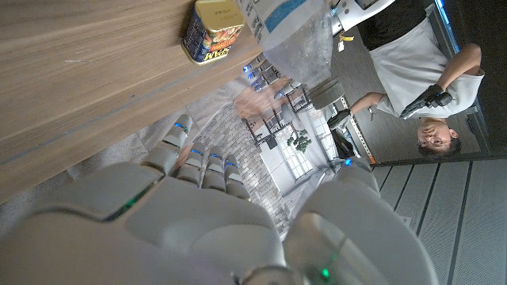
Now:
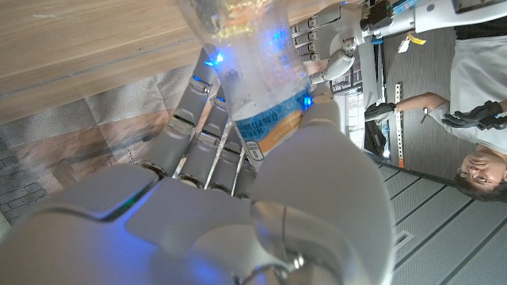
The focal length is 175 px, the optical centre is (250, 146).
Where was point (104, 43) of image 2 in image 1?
[107, 90]
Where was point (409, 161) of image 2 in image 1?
[377, 155]
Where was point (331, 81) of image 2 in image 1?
[291, 103]
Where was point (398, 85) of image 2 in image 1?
[342, 98]
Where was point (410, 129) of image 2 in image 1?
[366, 128]
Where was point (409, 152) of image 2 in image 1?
[373, 148]
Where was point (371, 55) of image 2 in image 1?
hidden
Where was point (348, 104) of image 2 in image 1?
[311, 117]
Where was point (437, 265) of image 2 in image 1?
[442, 235]
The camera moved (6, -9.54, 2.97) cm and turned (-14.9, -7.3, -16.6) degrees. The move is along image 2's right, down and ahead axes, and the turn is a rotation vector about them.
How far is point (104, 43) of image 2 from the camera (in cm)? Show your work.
In image 1: (107, 90)
Lens distortion: small, but non-square pixels can throw off triangulation
Depth ≈ 28.9 cm
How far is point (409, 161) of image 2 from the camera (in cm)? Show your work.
In image 1: (377, 155)
Lens distortion: small
Corrected for the turn = (377, 155) rotated by (14.9, 7.3, 16.6) degrees = (411, 152)
Shift in y = 152 - 161 = -9 px, too small to triangulate
Depth ≈ 186.7 cm
